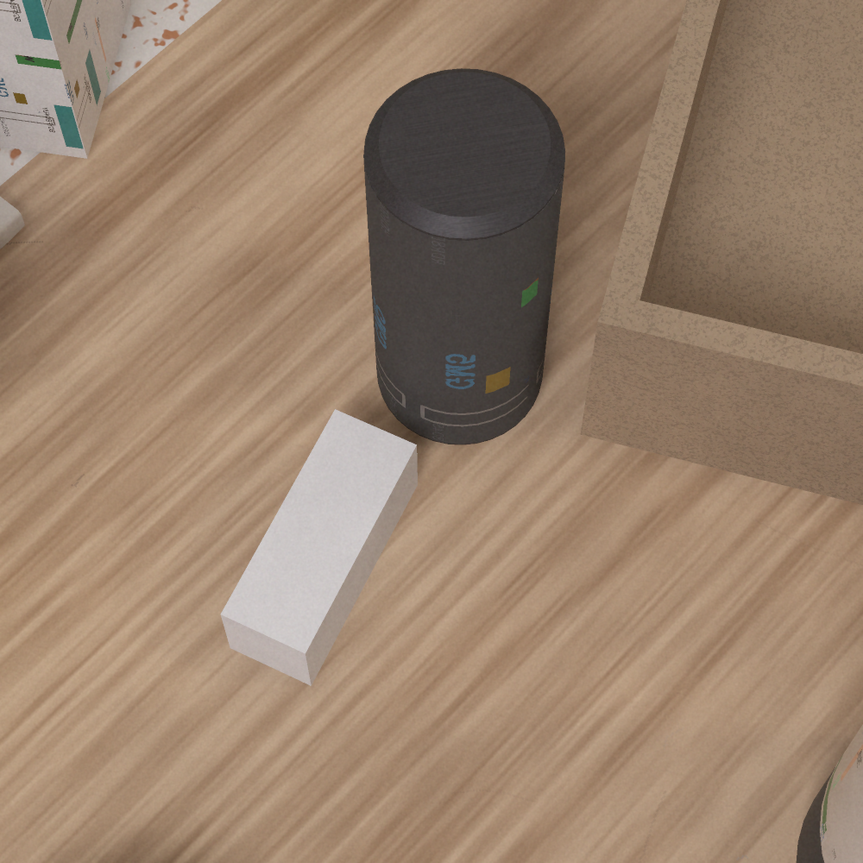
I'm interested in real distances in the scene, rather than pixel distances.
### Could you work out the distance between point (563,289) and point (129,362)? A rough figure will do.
14 centimeters

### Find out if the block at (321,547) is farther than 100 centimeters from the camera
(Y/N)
N

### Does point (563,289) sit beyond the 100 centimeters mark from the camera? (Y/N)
N

